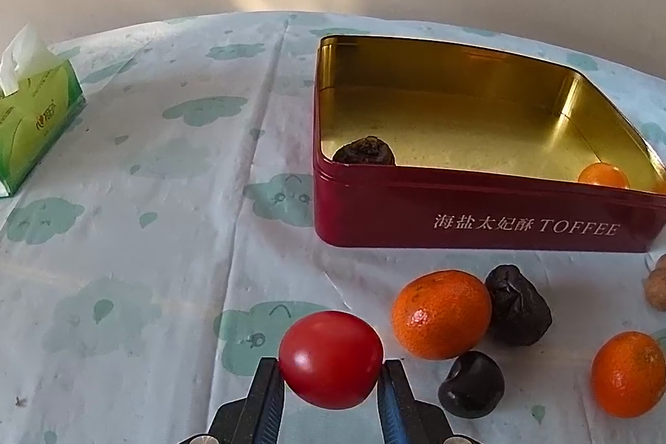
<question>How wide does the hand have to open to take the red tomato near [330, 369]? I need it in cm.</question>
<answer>Just about 2.9 centimeters.</answer>
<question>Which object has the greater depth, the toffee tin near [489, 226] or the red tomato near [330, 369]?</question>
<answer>The toffee tin, it's more distant.</answer>
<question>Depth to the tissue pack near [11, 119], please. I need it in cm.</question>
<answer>Roughly 21.9 centimeters.</answer>
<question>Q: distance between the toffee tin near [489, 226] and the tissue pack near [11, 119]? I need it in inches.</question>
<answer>The distance is about 13.4 inches.</answer>
